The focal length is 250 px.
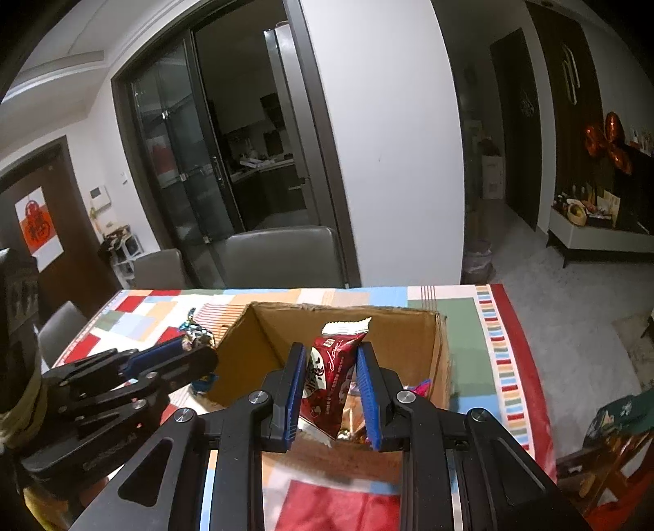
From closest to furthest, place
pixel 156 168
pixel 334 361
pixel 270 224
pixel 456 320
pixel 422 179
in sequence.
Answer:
pixel 334 361 → pixel 456 320 → pixel 422 179 → pixel 156 168 → pixel 270 224

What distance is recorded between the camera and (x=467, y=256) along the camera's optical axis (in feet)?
4.672

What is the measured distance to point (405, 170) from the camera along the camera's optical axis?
106.1cm

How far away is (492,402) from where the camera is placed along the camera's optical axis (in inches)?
10.40

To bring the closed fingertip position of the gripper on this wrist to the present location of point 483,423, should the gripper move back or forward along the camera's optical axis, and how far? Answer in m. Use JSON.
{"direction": "back", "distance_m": 0.069}

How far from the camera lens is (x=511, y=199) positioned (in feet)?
7.752

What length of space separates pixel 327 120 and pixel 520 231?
2147 millimetres

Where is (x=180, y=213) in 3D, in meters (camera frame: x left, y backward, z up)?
(1.146, -1.632, 0.518)

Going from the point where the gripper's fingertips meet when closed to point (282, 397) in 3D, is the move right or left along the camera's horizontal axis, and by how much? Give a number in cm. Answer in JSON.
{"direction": "left", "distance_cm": 1.8}

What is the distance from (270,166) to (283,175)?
0.701ft

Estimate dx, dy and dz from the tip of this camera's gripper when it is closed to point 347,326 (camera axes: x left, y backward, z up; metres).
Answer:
(-0.008, -0.003, 0.012)

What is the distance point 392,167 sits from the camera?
1070 mm

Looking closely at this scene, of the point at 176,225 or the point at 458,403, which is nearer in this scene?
the point at 458,403

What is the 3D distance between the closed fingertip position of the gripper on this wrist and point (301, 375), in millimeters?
32

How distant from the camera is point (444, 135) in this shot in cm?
90.9

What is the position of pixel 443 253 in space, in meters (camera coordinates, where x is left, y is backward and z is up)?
(-0.610, -1.260, 0.152)

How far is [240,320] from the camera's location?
0.967ft

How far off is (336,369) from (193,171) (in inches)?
69.48

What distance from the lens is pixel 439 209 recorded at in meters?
1.130

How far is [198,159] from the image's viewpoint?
4.392 feet

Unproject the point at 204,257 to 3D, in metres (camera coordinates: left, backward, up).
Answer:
(1.002, -1.832, 0.189)

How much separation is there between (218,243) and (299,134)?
976 mm

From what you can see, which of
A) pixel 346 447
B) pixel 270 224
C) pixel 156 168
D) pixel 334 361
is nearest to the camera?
pixel 334 361

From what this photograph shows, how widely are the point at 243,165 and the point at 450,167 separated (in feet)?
9.865

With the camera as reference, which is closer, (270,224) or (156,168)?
(156,168)

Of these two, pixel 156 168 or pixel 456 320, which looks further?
pixel 156 168

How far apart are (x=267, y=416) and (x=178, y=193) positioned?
1943 mm
